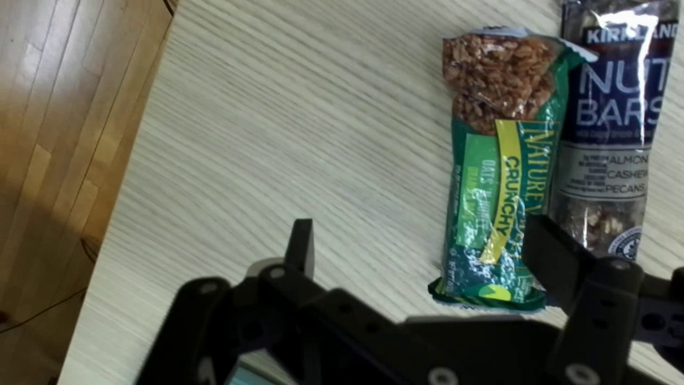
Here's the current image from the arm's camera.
[INFO] the nut bar wrapper near 509,64 camera distance: 15.0cm
[INFO] the white label near 601,174 camera distance: 15.9cm
[INFO] the white label near 601,174_width: 2.3cm
